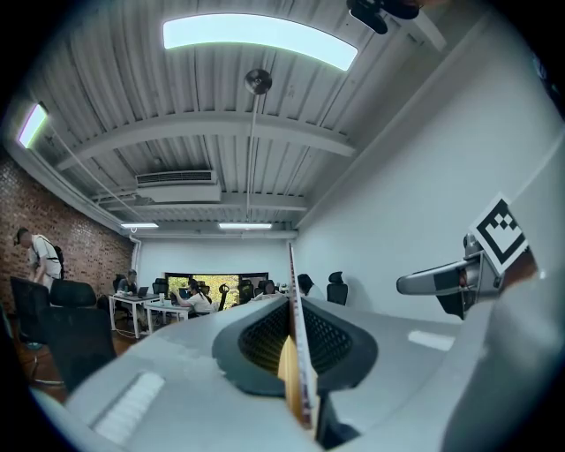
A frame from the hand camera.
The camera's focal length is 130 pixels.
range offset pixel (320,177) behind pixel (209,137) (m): 1.0
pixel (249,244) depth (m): 4.1
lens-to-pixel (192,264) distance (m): 3.5
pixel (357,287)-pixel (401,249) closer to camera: pixel (401,249)
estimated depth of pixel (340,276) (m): 1.8
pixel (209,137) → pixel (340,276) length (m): 2.6
